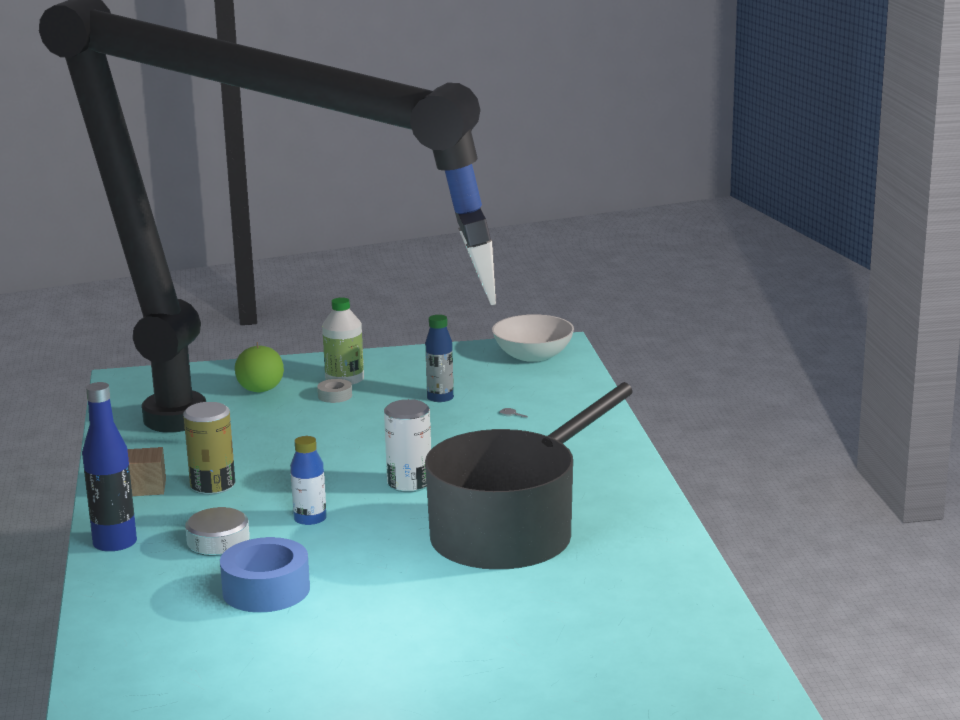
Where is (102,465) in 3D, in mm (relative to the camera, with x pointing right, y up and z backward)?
(-503, -141, -2277)

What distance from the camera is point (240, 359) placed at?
280.6 cm

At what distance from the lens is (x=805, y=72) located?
5620 millimetres

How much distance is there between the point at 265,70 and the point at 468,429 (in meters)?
0.64

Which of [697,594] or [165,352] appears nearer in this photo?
[697,594]

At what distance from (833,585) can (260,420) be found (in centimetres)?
143.0

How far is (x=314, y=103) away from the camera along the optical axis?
2.43 m

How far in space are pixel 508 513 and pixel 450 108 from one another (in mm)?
564

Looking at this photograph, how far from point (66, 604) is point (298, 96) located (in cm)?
77.7

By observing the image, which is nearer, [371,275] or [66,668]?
[66,668]

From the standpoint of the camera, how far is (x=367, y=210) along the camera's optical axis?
5.75 m

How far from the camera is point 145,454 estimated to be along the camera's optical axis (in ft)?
8.17

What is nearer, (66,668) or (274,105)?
(66,668)

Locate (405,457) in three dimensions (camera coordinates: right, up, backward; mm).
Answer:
(-107, -140, -2449)

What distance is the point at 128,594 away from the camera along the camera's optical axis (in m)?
2.21

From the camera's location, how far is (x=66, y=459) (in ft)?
13.89

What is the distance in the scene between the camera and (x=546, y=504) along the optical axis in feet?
7.35

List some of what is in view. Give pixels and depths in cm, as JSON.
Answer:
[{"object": "bottle", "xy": [307, 482], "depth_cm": 236.2}]
